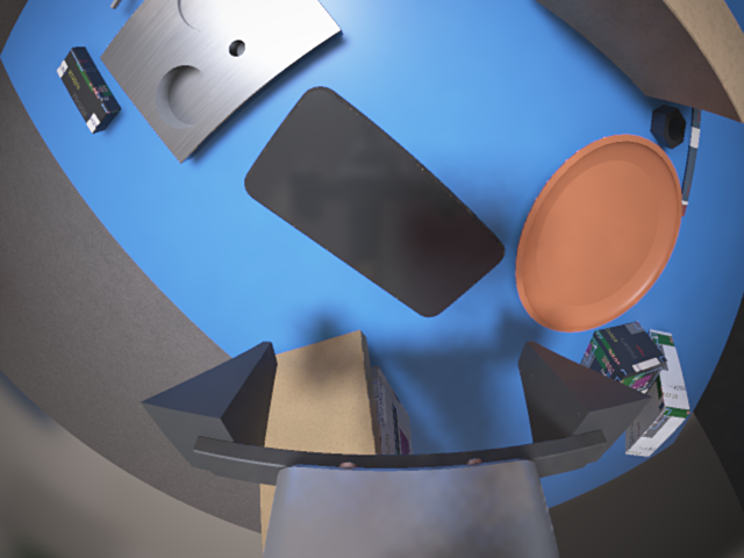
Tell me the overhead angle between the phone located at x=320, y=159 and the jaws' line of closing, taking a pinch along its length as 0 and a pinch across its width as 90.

roughly 41°

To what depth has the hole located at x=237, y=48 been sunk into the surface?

roughly 0.01 m

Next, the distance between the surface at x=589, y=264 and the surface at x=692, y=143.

roughly 0.13 m

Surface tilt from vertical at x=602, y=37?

roughly 0°

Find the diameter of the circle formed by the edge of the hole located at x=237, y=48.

roughly 0.01 m

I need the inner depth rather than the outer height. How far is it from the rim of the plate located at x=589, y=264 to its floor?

roughly 0.01 m

